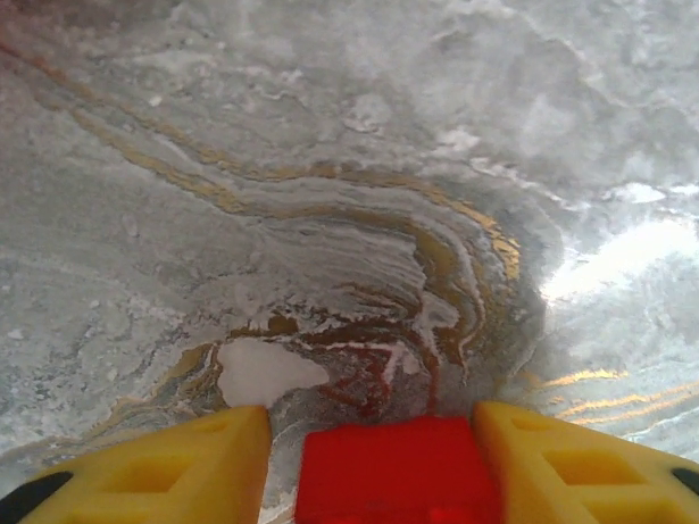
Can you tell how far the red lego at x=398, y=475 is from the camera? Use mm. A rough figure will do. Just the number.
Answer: 77
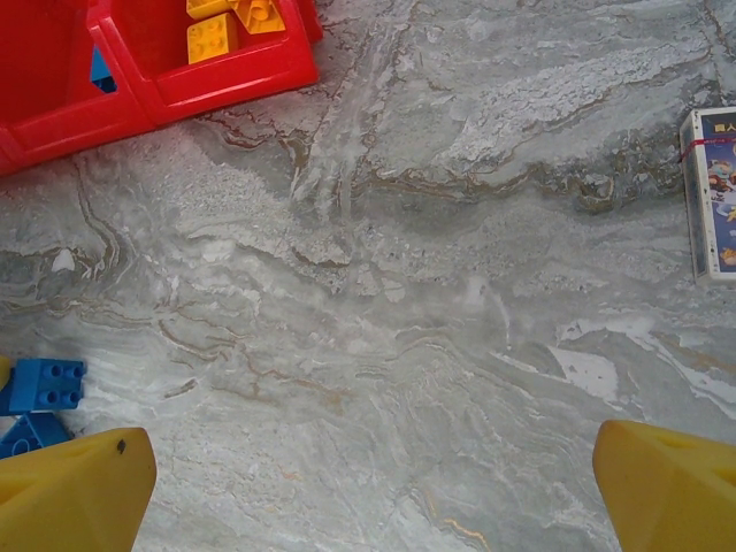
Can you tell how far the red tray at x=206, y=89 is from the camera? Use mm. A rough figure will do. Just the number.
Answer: 292
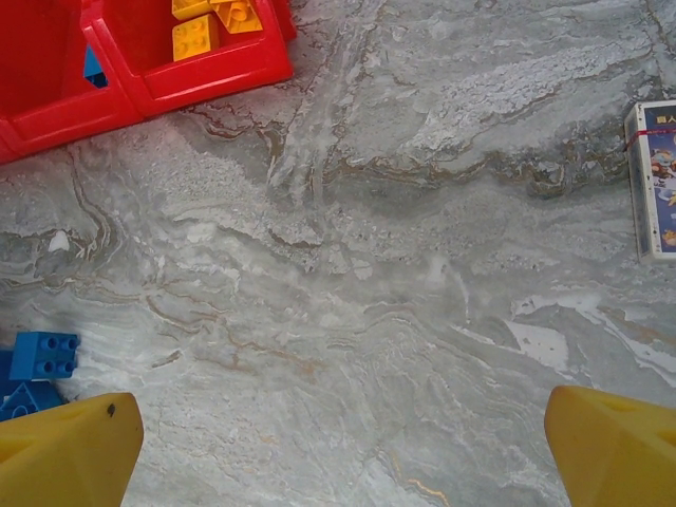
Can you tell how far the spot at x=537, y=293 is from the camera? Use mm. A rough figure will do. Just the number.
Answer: 232
